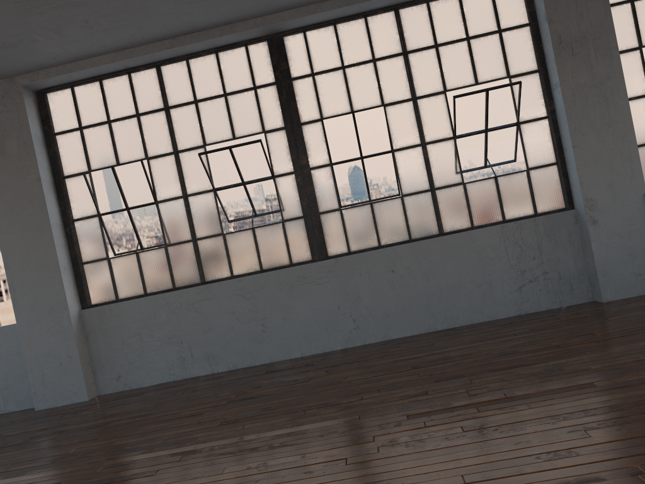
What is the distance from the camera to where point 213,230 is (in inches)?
222

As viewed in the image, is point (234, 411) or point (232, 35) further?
point (232, 35)

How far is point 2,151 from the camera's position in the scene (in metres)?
5.50

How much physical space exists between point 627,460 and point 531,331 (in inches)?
98.8

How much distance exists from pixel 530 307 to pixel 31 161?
505 cm

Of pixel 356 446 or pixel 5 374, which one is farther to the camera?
pixel 5 374

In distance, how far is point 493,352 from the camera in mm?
4129

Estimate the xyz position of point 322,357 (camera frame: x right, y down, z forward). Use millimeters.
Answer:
(3, 943, 5264)

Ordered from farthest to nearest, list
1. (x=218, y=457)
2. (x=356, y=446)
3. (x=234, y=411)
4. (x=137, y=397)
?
(x=137, y=397), (x=234, y=411), (x=218, y=457), (x=356, y=446)

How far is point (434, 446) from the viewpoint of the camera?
2.61m

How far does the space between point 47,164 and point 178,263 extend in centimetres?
165

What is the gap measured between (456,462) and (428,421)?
57 cm

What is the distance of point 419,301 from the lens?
5.42 metres

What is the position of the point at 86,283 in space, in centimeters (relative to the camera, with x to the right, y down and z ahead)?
(-243, 26, 574)

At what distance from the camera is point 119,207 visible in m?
5.68

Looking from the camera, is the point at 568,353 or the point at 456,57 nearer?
the point at 568,353

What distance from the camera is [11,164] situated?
550 centimetres

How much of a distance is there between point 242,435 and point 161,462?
19.2 inches

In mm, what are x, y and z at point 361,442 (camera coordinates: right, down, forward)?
(198, 944, 2847)

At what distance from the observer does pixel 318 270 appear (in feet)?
18.0

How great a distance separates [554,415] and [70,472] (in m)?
2.76

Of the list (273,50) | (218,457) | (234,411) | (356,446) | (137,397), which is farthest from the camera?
(273,50)

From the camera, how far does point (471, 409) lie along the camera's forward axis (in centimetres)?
300
